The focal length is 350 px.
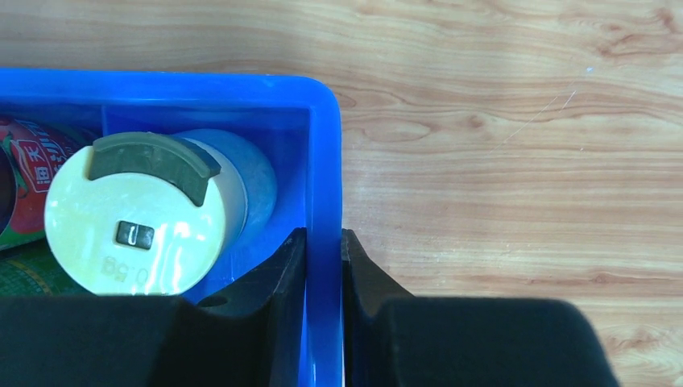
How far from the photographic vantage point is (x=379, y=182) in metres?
0.23

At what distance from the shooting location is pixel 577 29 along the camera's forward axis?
221 mm

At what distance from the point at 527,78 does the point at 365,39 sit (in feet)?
0.36

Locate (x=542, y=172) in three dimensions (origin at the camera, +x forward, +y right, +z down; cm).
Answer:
(23.9, 14.2, -1.3)

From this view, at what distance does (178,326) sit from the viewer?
36 mm

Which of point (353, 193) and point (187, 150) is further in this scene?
point (353, 193)

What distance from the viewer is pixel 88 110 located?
12.0 centimetres

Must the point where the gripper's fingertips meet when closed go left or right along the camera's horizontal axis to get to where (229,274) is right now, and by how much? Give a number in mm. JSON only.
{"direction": "left", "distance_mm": 54}

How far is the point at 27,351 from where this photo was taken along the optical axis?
31mm

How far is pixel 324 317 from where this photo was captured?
0.401 feet

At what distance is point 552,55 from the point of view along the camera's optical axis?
0.730 ft

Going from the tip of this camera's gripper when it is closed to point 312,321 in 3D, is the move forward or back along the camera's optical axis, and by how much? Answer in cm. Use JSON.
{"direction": "back", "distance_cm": 2.7}

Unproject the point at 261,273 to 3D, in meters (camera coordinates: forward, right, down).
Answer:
(0.094, -0.021, 0.022)

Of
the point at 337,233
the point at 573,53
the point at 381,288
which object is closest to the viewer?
the point at 381,288

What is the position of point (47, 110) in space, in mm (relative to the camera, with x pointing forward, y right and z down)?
(122, -103, -29)

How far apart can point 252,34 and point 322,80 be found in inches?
1.91

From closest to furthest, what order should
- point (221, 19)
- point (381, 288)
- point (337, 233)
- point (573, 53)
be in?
point (381, 288) → point (337, 233) → point (221, 19) → point (573, 53)

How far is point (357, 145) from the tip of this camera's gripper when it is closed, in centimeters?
9.0

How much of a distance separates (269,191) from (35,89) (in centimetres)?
9.1

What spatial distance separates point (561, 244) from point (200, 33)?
0.28 m

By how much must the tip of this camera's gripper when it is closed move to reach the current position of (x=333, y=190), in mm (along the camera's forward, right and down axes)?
(-31, 4, -20)

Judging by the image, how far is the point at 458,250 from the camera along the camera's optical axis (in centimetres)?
24.5

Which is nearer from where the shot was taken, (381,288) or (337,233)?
(381,288)

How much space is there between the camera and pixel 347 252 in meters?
0.11

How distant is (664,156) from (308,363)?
0.29 metres

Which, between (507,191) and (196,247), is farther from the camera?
(507,191)
